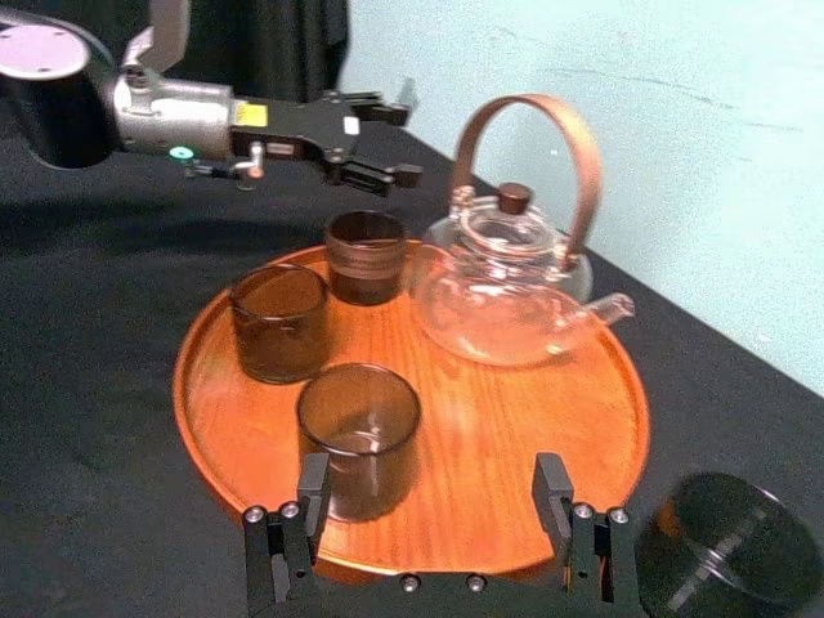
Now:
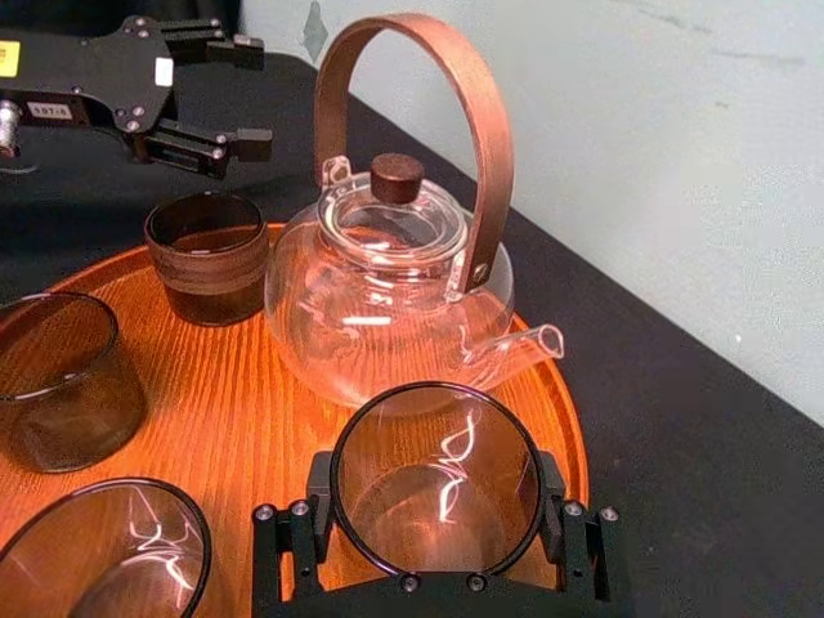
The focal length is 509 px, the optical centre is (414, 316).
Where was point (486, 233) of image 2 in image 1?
[578, 234]
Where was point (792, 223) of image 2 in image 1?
[799, 244]
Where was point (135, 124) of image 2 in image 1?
[338, 157]
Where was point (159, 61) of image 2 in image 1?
[347, 118]
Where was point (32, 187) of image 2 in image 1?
[212, 207]
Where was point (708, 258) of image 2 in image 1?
[737, 274]
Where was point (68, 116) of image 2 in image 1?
[291, 152]
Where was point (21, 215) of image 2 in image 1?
[208, 226]
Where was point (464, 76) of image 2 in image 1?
[573, 132]
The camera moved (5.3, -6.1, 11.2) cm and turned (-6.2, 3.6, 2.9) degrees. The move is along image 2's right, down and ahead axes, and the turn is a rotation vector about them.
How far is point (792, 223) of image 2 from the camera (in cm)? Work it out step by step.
Same point in image 1: (799, 244)
Lens distortion: small
With the camera's turn undone = (799, 244) rotated by (6.2, -3.6, -2.9) degrees = (754, 173)
Shift in y = 173 − 223 = -50 px
Pixels from centre = 173 − 316 = -143 px
Depth = (focal length × move down − pixels from centre × move ahead) / shift = (509 × (-6.1) − (-143) × 11.2) / (-50) = (-3104.9 − (-1601.6)) / (-50) = -1503.3 / (-50) = 30.1 cm
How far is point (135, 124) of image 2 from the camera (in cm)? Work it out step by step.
Same point in image 1: (338, 157)
Lens distortion: small
With the camera's turn undone = (338, 157) rotated by (6.2, -3.6, -2.9) degrees = (291, 97)
Shift in x = 291 − 135 = 156 px
Pixels from centre = 291 − 414 = -123 px
Depth = (focal length × move right − pixels from centre × move ahead) / shift = (509 × 5.3 − (-123) × 11.2) / 156 = (2697.7 − (-1377.6)) / 156 = 4075.3 / 156 = 26.1 cm
